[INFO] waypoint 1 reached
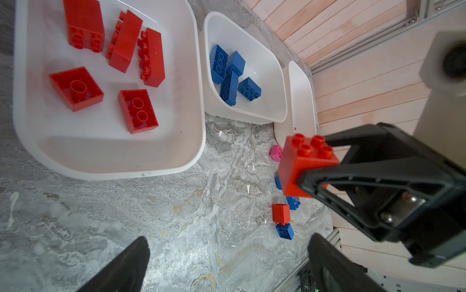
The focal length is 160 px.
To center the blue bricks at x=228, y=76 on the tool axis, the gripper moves 0.2 inches to the right and 2.6 inches up.
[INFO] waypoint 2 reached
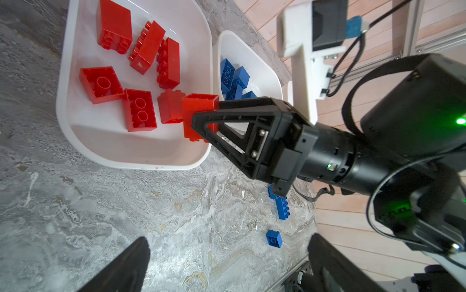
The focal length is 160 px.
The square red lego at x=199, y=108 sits 6.4 inches from the camera.
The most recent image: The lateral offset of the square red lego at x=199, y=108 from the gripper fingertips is 1.1 inches to the left.
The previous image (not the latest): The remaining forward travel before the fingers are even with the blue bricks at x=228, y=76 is 12.0 inches.
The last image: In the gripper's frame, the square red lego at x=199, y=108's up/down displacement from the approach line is 1.9 inches up.
